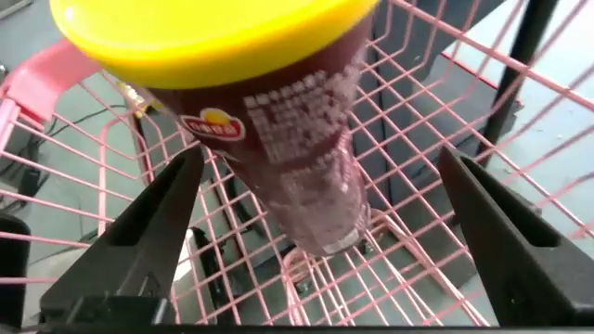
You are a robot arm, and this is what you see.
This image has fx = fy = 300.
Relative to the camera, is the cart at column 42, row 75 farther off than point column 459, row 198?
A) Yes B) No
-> A
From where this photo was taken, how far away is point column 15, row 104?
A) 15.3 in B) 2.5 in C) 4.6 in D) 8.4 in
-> D
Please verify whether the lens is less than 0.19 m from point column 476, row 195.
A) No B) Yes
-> B
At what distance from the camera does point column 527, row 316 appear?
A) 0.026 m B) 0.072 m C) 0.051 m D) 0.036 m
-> B
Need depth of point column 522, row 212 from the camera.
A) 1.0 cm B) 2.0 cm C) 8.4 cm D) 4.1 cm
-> C
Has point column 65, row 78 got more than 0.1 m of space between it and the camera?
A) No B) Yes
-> B
